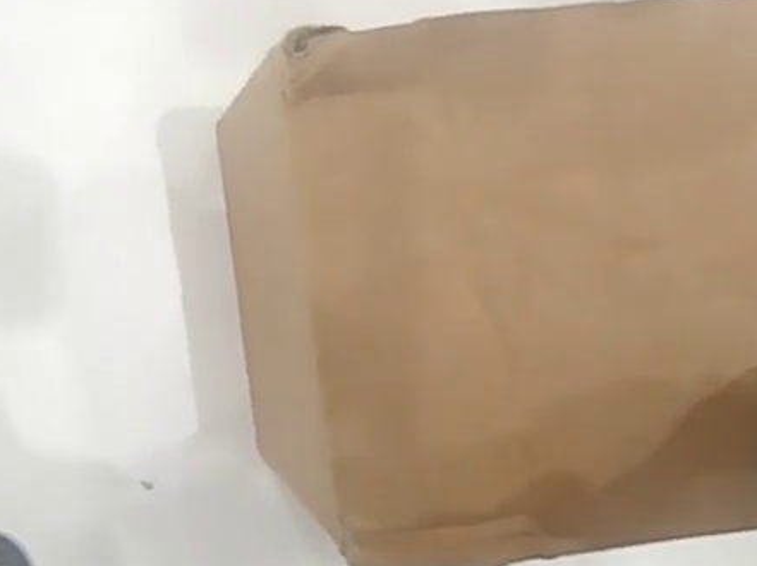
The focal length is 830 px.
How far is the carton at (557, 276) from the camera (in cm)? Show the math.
Real size ≈ 7.6 cm
Endpoints: (525, 10), (592, 552)
Size in pixels = √((592 − 525)² + (552 − 10)²) = 546 px
Depth = focal length × real size ÷ size in pixels = 830 × 7.6 ÷ 546 = 11.6 cm
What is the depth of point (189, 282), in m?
0.184
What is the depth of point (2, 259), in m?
0.169
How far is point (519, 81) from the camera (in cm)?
11.0
